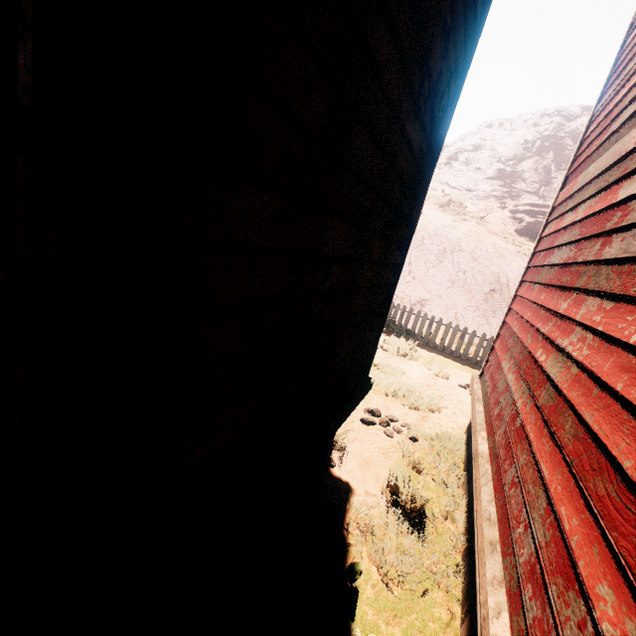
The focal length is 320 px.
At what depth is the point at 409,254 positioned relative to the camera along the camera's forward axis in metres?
14.7

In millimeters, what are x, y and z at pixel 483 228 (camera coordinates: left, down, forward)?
(-9959, -5413, 19141)

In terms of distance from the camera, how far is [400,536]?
124 inches

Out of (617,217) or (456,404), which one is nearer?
(617,217)

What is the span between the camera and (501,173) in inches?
1201

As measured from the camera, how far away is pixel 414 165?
8.65 ft

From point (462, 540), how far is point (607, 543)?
8.08ft

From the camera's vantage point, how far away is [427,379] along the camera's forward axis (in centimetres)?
756

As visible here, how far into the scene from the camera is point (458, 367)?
9.11 meters

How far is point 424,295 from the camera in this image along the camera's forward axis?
1296 centimetres

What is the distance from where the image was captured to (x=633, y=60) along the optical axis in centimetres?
331

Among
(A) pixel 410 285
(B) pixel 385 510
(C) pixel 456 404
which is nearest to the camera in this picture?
(B) pixel 385 510

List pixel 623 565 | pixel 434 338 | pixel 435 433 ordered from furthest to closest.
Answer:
pixel 434 338 > pixel 435 433 > pixel 623 565

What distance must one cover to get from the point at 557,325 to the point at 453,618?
8.16ft

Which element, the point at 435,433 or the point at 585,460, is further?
the point at 435,433

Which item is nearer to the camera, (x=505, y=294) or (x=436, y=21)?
(x=436, y=21)

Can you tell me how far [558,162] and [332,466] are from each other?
39.8 meters

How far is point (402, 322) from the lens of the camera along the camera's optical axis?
11.8 m

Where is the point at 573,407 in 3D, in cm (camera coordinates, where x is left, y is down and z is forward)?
(-143, 50, 178)

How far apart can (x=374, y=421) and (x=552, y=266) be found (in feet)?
10.3

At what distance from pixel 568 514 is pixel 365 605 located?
1.84m

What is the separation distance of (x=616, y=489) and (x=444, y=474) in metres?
3.42

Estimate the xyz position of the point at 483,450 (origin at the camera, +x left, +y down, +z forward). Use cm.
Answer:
(-160, 129, 308)
